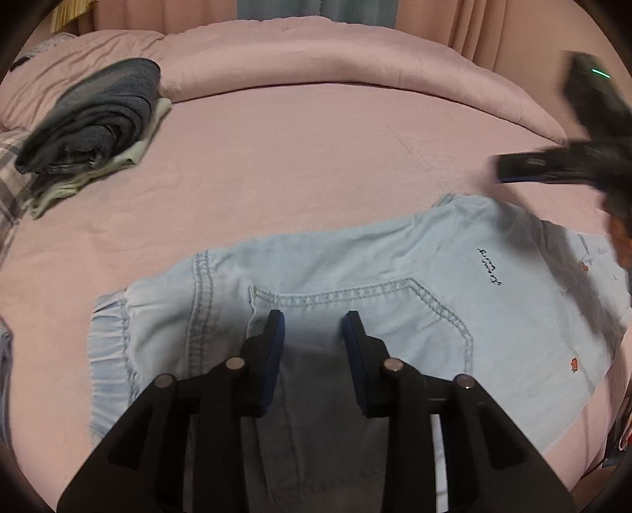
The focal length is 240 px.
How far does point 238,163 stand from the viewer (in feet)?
0.657

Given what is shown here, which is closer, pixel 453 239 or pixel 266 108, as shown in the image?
pixel 453 239

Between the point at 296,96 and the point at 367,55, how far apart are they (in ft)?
0.531

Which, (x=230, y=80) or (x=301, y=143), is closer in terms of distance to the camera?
(x=301, y=143)

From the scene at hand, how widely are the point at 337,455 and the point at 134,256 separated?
0.177m

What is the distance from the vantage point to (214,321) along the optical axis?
0.111 metres

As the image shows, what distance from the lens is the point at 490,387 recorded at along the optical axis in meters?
0.094

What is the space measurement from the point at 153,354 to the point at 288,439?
79mm

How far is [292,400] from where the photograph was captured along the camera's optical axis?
3.67 inches

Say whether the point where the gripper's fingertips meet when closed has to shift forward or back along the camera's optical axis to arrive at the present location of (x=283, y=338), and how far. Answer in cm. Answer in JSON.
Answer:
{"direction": "back", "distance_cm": 2.8}

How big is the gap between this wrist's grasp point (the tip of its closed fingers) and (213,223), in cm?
9.8

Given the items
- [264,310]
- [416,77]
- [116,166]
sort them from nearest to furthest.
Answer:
[264,310] → [116,166] → [416,77]

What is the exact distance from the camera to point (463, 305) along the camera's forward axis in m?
0.122

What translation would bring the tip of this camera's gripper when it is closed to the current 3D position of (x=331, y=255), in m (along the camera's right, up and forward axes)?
(0.009, 0.036, 0.006)

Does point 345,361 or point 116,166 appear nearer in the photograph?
point 345,361

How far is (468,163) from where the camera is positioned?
0.774 feet

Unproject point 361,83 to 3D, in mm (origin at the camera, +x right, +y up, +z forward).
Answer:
(81, 313, 347)

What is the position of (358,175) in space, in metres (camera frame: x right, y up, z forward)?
(0.037, 0.072, 0.199)

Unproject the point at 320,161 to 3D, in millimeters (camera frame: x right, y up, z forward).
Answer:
(4, 87, 207)

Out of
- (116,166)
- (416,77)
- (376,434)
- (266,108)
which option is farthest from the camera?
(416,77)

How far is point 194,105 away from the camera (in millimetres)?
283

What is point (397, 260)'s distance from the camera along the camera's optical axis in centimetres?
13.8

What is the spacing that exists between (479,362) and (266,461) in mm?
119

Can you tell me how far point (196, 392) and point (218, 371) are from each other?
0.011 meters

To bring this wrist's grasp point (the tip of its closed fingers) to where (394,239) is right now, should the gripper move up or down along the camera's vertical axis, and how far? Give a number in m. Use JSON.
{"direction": "up", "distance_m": 0.046}

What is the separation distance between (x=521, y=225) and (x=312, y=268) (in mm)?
189

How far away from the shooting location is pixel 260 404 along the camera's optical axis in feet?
0.202
